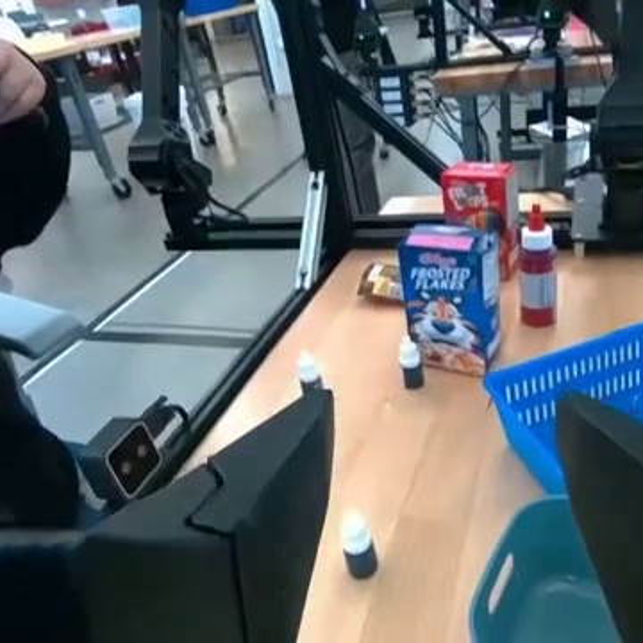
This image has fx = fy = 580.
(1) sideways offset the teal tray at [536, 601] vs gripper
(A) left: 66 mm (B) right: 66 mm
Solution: (B)
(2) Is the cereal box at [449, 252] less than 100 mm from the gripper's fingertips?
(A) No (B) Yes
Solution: (A)
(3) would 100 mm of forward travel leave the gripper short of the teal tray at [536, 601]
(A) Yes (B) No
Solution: (A)
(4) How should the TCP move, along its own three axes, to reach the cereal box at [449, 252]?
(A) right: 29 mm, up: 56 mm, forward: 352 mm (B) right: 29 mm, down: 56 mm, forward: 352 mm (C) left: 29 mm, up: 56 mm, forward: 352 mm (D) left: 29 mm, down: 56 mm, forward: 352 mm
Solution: (B)
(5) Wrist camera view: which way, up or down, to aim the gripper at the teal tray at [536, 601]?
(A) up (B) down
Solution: (B)
